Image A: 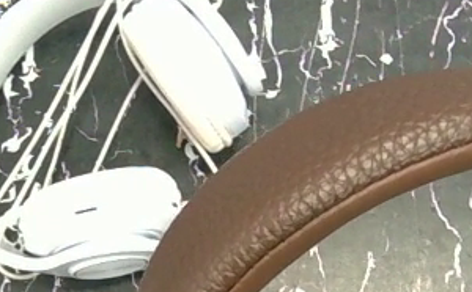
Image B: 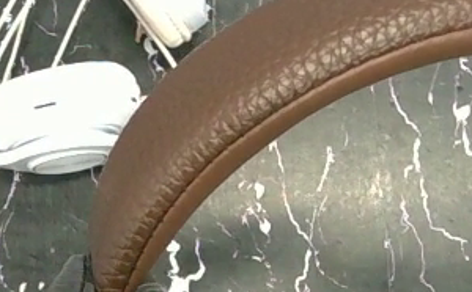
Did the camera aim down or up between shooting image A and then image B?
down
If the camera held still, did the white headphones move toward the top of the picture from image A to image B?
yes
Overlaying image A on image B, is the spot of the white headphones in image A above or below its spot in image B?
below
